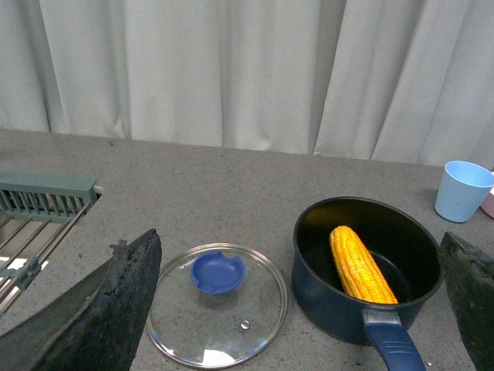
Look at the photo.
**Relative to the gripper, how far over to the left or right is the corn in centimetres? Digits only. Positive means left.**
-9.7

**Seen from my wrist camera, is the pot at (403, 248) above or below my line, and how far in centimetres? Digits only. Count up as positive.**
-22.5

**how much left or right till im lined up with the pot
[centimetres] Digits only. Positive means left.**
-16.9

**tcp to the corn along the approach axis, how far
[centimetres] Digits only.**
17.9

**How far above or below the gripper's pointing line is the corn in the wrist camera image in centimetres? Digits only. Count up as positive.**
-21.1

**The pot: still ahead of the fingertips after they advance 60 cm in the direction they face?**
No.

